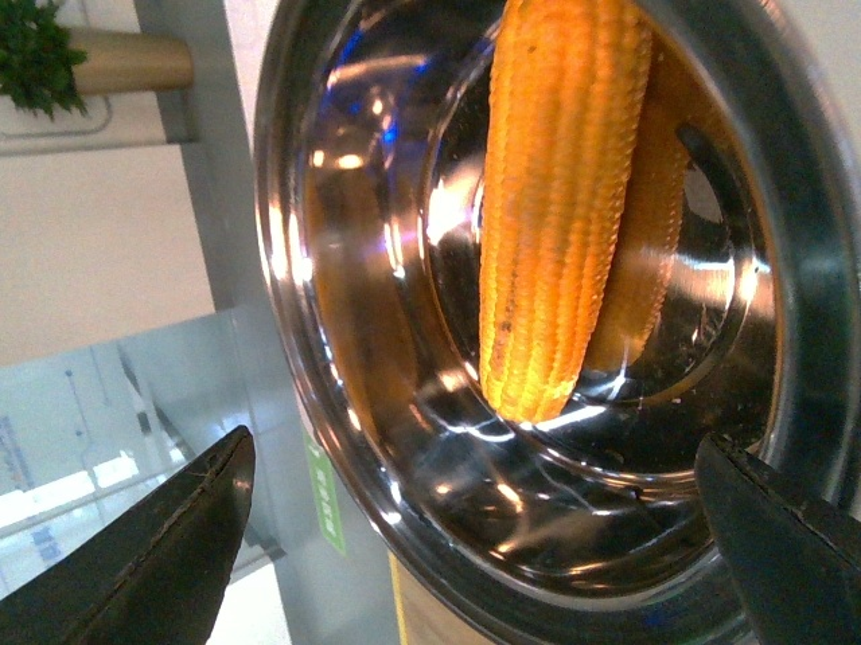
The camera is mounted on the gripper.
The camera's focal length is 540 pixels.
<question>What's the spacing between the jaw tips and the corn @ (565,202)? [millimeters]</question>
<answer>96 millimetres</answer>
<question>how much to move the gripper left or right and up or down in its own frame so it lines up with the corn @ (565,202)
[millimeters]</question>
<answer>34 millimetres to the right and 21 millimetres up</answer>
